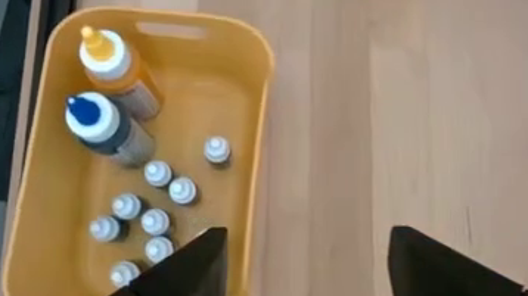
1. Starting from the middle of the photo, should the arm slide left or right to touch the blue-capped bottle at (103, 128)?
left
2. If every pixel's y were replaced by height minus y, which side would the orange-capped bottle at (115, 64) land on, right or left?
left
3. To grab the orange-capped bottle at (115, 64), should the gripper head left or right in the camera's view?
left
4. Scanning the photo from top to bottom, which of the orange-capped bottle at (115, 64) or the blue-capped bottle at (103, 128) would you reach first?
the orange-capped bottle
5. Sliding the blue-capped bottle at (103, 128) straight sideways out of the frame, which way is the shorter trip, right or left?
left
